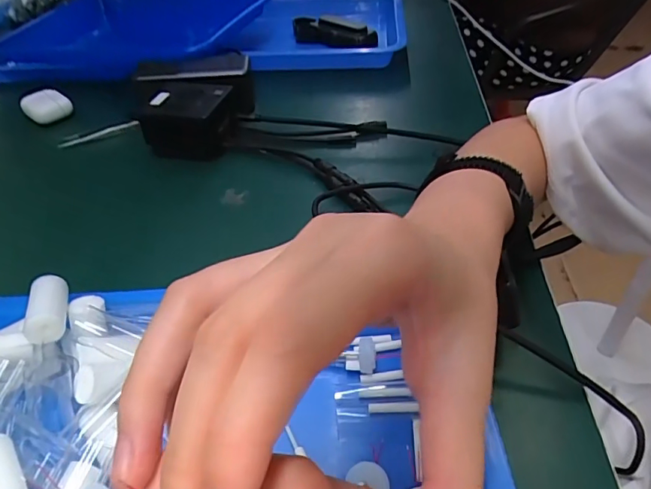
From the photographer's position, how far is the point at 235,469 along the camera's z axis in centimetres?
9.6

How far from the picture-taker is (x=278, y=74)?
0.634 metres

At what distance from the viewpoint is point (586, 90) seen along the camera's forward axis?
1.020 feet

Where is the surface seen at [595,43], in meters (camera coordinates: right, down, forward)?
(0.744, -0.554, 1.300)

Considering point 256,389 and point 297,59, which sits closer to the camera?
point 256,389

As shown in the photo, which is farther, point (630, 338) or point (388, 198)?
point (630, 338)

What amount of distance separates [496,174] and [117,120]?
1.361 feet

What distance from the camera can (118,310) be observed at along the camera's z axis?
0.289 m

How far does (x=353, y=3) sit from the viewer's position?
31.37 inches

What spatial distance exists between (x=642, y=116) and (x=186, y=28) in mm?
804

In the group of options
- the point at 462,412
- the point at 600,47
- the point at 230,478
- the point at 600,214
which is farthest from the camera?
the point at 600,47

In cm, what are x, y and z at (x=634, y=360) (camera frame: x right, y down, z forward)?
(70.5, 26.5, 107.8)

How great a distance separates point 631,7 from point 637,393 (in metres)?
1.225

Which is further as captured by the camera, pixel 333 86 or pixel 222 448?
pixel 333 86

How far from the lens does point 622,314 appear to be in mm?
1071

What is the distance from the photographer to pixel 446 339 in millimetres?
141

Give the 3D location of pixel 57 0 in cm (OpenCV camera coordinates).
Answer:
(-42.9, -39.1, 75.6)

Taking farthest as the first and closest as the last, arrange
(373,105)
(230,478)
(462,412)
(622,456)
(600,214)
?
(373,105), (622,456), (600,214), (462,412), (230,478)

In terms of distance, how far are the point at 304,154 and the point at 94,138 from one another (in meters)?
0.240

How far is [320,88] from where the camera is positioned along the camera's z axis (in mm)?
603

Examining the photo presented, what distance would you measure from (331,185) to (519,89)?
120.6 cm

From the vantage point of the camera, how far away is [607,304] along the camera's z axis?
1123mm

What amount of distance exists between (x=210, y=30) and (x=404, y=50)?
1.255ft
